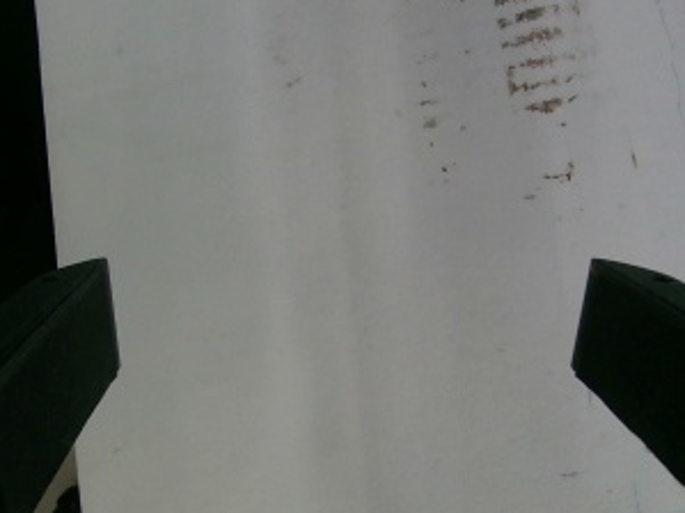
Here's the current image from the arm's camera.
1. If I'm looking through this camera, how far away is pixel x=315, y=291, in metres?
0.232 m.
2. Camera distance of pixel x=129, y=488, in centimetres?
22.4 cm.
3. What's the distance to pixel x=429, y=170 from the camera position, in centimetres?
23.7 cm.
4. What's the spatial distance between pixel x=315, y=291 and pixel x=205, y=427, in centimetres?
8.1 cm.
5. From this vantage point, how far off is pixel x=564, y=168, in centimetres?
24.0 cm.
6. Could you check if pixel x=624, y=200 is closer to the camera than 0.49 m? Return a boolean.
True
